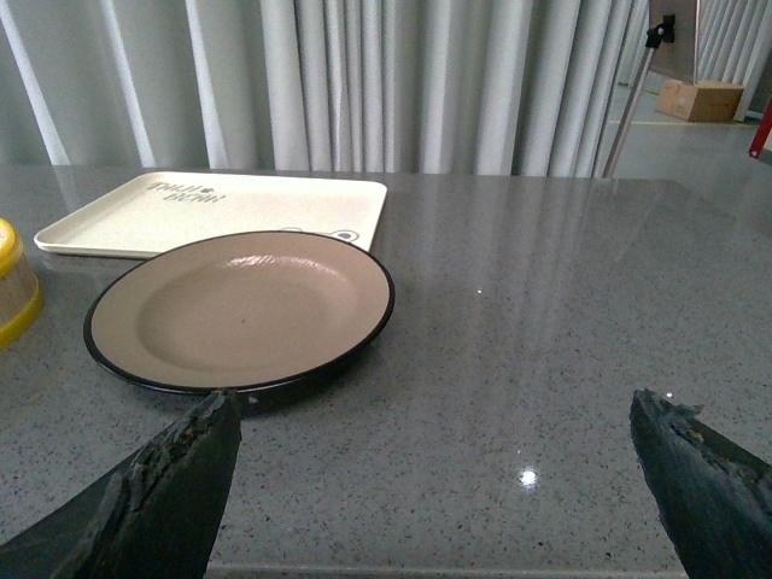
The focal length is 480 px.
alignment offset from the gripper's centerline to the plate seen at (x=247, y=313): left: 12.4 centimetres and down: 14.3 centimetres
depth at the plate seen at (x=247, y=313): 40.0 centimetres
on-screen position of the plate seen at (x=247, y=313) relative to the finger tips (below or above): above
